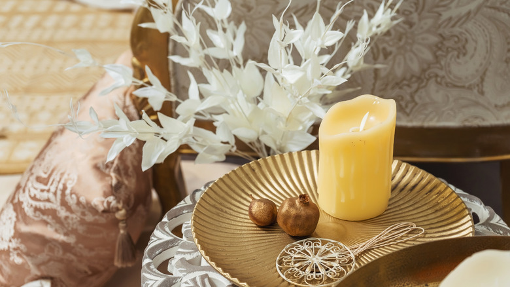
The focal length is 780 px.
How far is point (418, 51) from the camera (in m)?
1.136
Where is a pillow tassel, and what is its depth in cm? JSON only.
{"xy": [124, 243], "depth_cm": 108.6}
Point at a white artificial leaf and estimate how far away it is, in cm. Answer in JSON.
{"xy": [251, 80], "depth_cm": 87.4}
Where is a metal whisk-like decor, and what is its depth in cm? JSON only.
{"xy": [332, 256], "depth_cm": 73.9}
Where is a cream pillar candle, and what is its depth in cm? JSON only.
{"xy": [356, 158], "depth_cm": 76.8}
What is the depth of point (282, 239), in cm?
78.0
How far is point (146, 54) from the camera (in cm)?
115.8
